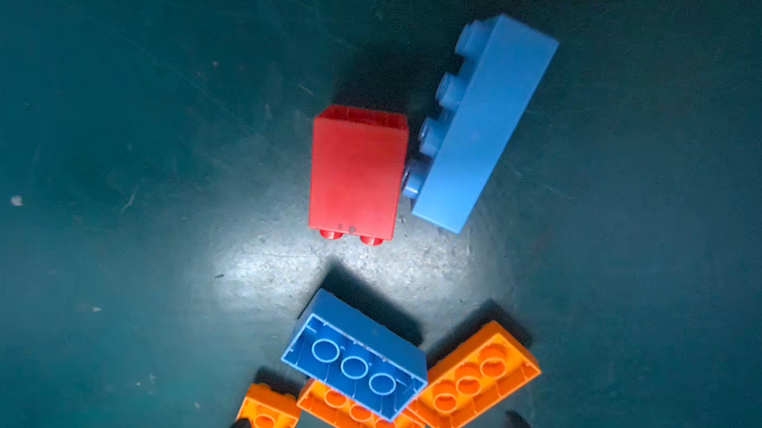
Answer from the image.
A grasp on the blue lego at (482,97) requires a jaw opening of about 0.024 meters.
